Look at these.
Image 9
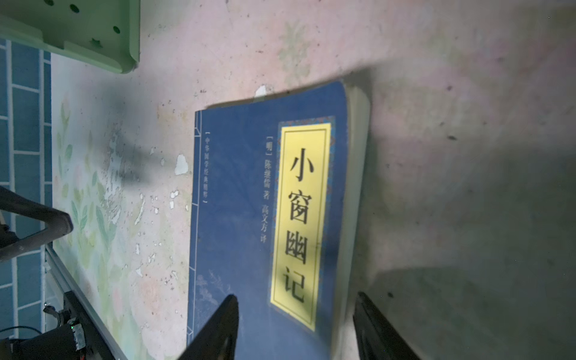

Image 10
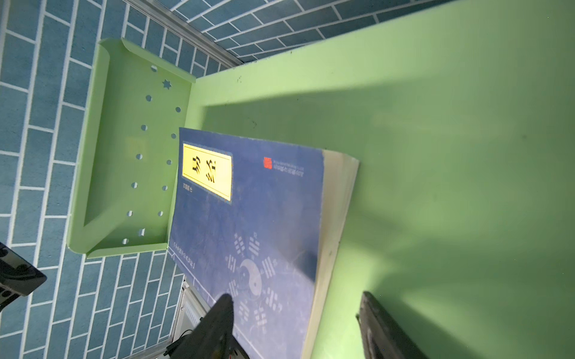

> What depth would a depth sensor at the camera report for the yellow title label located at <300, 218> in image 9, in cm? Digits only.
9.6
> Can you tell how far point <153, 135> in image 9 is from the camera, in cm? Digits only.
20.3
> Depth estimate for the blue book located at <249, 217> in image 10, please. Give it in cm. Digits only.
12.8
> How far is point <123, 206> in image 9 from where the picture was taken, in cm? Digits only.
24.7
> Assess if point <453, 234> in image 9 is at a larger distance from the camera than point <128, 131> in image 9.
No.
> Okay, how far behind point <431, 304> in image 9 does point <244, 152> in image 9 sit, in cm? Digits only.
3.5
